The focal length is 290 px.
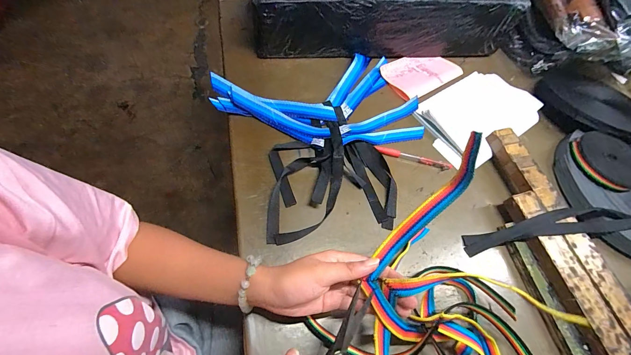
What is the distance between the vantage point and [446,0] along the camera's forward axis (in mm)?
505

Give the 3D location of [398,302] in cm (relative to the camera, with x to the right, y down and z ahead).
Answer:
(8.2, 12.3, 28.4)

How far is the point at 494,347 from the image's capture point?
329mm

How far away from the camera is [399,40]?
1.819 ft

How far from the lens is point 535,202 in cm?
42.2

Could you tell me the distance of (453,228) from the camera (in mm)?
436

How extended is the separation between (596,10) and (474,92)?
23.1 centimetres

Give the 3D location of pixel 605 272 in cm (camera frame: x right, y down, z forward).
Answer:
(38.2, 12.5, 37.9)

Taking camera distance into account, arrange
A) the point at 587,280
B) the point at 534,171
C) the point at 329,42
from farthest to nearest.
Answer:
the point at 329,42
the point at 534,171
the point at 587,280

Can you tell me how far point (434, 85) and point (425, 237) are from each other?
315 mm

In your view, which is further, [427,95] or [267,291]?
[427,95]

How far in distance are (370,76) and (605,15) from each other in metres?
0.41

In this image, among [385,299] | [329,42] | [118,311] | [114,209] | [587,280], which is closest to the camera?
[118,311]

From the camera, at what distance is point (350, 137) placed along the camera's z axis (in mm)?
466

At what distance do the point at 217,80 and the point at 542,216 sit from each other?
0.54 meters

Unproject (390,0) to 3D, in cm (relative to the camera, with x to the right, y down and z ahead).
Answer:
(12.8, -30.1, 48.9)

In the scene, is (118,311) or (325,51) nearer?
(118,311)

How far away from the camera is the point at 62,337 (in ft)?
0.65

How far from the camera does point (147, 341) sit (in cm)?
28.4

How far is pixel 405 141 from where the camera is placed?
0.50 metres

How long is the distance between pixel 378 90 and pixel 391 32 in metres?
0.11

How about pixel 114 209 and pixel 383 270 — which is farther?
pixel 114 209

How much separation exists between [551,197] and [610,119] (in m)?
0.28
